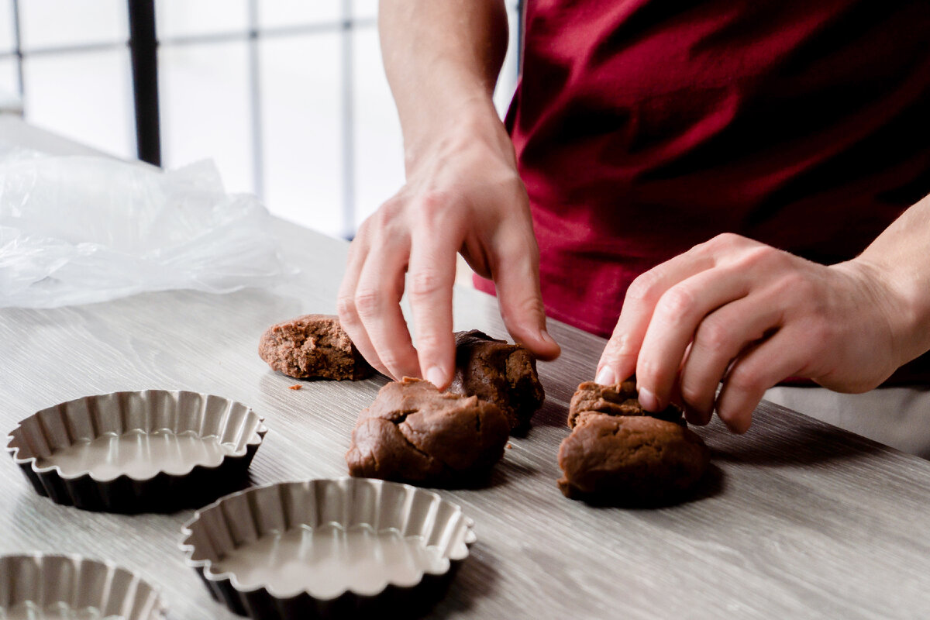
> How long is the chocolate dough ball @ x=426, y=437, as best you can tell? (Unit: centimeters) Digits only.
7.0
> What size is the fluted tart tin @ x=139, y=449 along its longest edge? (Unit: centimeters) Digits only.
11.3
